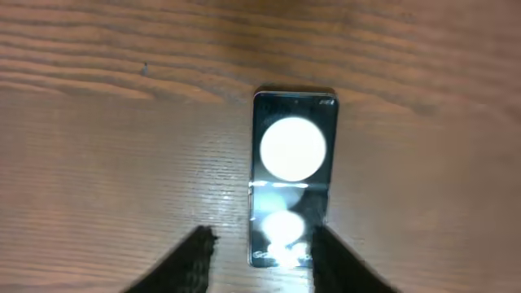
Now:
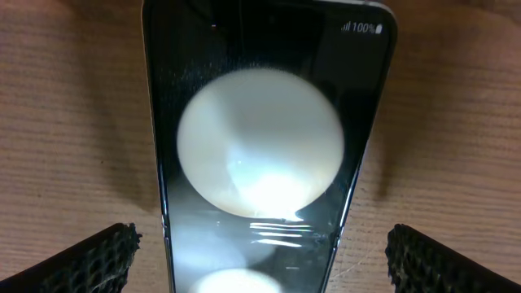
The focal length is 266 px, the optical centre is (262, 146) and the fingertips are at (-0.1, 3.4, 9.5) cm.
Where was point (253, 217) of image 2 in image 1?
[290, 181]
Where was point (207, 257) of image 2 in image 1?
[269, 204]
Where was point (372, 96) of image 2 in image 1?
[333, 125]
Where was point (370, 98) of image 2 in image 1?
[333, 126]
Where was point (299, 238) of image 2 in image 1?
[311, 191]
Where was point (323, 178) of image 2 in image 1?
[318, 161]
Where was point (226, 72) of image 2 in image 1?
[281, 119]
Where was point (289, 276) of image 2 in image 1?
[307, 213]
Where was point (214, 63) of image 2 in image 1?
[276, 115]
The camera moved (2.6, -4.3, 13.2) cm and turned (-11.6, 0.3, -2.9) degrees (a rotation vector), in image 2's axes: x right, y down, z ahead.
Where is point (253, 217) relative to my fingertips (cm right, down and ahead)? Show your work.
Match in image 1: (290, 181)
Lens distortion: small
Corrected for the turn = (290, 181) rotated by (11.6, -0.3, 2.9) degrees = (288, 128)
Parallax in y = 128 - 217 = -89 px
Pixels from centre = 128 - 146 = -18 px
Depth = (focal length · move down - pixels from centre · move ahead) / parallax = (266 · (-4.3) - (-18) · 13.2) / (-89) = (-1143.8 - (-237.6)) / (-89) = -906.2 / (-89) = 10.2 cm
Right of the camera = (x - centre x) · depth / focal length = (253 - 262) · 10.2 / 266 = -0.3 cm
Down from the camera = (y - centre y) · depth / focal length = (217 - 146) · 10.2 / 266 = 2.7 cm
From the fingertips = (right, down, depth) - fingertips = (-0.3, 2.7, 10.2) - (-0.1, 3.4, 9.5) = (-0.2, -0.7, 0.7) cm
Between the fingers? maybe
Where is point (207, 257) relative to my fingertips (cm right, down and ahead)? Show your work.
Match in image 1: (269, 204)
Lens distortion: small
Corrected for the turn = (269, 204) rotated by (11.6, -0.3, 2.9) degrees = (266, 150)
Parallax in y = 150 - 257 = -107 px
Pixels from centre = 150 - 146 = 4 px
Depth = (focal length · move down - pixels from centre · move ahead) / parallax = (266 · (-4.3) - 4 · 13.2) / (-107) = (-1143.8 - 52.8) / (-107) = -1196.6 / (-107) = 11.2 cm
Right of the camera = (x - centre x) · depth / focal length = (207 - 262) · 11.2 / 266 = -2.3 cm
Down from the camera = (y - centre y) · depth / focal length = (257 - 146) · 11.2 / 266 = 4.7 cm
From the fingertips = (right, down, depth) - fingertips = (-2.3, 4.7, 11.2) - (-0.1, 3.4, 9.5) = (-2.2, 1.3, 1.7) cm
Between the fingers? no
